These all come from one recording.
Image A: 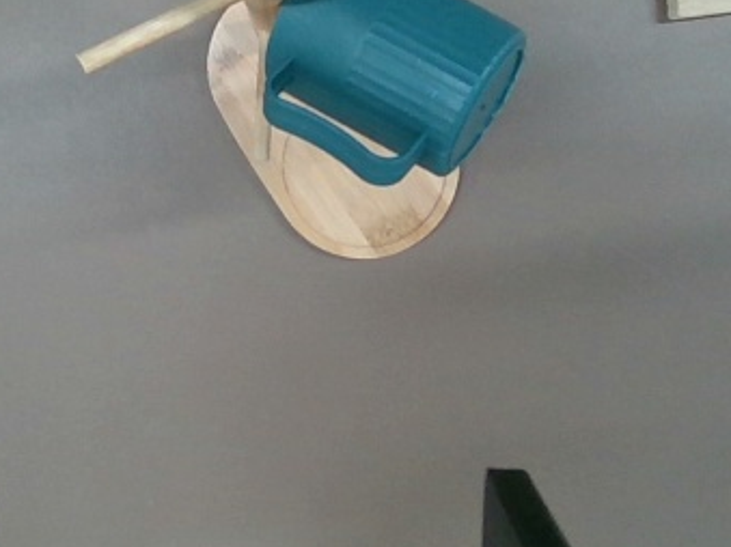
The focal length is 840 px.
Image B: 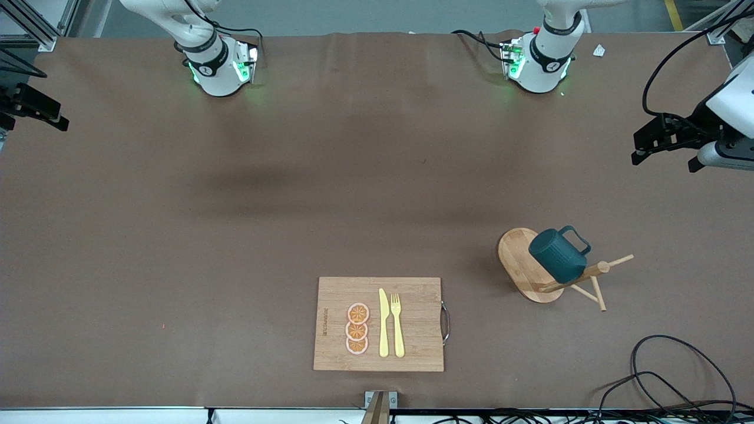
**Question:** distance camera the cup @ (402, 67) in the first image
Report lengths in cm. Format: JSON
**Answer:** {"result_cm": 35.6}

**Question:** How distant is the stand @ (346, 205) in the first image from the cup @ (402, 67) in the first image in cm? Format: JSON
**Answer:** {"result_cm": 25.9}

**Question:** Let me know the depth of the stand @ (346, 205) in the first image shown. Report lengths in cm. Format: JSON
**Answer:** {"result_cm": 61.0}

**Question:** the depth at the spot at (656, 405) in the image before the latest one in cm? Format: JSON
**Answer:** {"result_cm": 67.2}

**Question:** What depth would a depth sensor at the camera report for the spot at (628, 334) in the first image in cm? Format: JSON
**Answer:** {"result_cm": 65.9}

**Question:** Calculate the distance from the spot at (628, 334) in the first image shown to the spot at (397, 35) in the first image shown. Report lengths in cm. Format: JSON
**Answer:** {"result_cm": 38.5}

